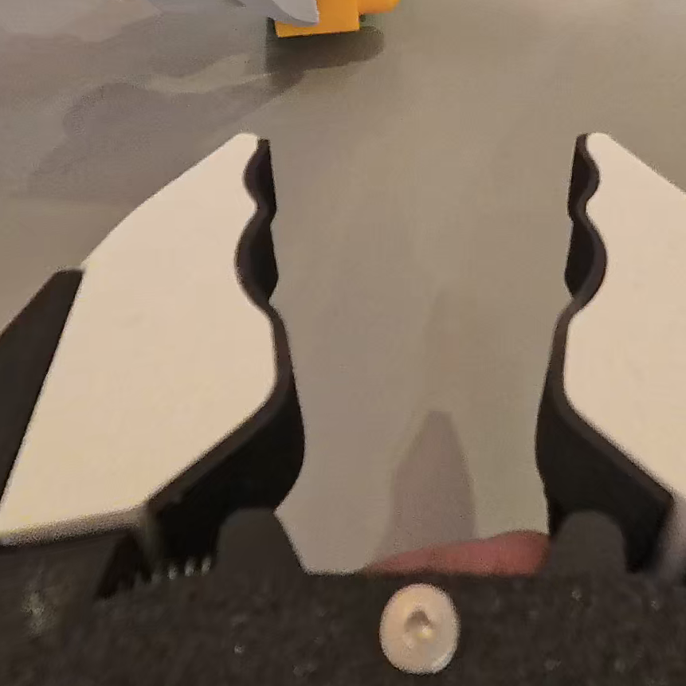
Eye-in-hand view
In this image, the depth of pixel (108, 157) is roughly twenty-eight centimetres.
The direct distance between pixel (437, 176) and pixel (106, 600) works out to twenty-two centimetres.
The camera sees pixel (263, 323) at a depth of eight centimetres.
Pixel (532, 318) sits twenty-two centimetres from the camera.
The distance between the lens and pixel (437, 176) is twenty-five centimetres.
